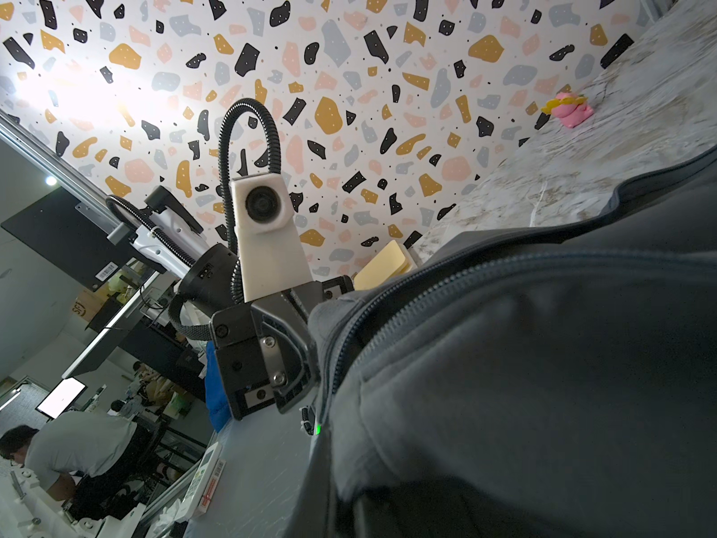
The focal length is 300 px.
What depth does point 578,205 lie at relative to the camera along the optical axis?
38.3 cm

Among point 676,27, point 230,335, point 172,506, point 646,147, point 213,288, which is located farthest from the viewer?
point 172,506

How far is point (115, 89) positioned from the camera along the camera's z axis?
589 mm

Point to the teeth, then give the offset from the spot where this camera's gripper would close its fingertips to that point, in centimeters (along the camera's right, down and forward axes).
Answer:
(345, 344), offset (0.1, -2.6, 0.6)

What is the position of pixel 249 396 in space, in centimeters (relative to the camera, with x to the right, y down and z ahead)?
(-7.2, 7.8, 19.4)

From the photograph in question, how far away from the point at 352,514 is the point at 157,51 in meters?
0.786

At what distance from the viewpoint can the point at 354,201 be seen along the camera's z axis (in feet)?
2.275

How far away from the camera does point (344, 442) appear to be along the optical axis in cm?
7.1

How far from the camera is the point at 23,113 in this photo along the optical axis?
0.591 metres

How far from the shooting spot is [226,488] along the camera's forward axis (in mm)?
569

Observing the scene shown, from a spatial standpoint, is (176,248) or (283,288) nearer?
(283,288)

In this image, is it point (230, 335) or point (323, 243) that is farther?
point (323, 243)

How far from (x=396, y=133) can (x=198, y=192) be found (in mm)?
462

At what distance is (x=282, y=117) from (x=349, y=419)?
663 millimetres

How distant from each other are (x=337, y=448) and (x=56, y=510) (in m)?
0.943

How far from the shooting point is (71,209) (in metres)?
0.713

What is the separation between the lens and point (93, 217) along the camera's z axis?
72.7 cm

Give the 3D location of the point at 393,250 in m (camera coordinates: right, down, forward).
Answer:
(0.069, -0.035, 0.624)
